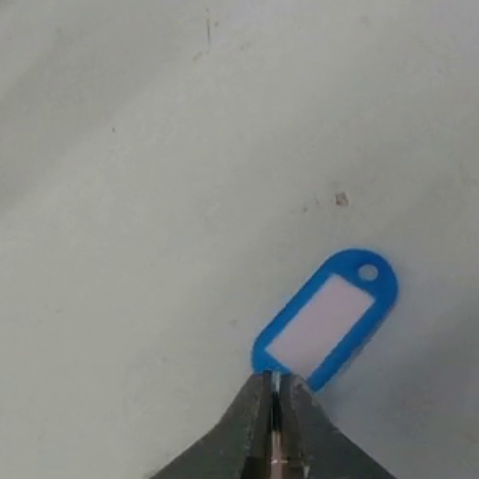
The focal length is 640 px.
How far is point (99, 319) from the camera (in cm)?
18.5
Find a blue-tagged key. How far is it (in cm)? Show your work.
Position in the image: (343, 304)
Edge pixels: (283, 371), (384, 259)
Apparent span = √((384 − 283)² + (371 − 259)²) = 151 px
True span ≈ 4.2 cm
Distance = focal length × true span / apparent span = 640 × 4.2 / 151 = 17.8 cm
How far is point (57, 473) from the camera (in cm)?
17.9
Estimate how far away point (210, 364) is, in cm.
17.8
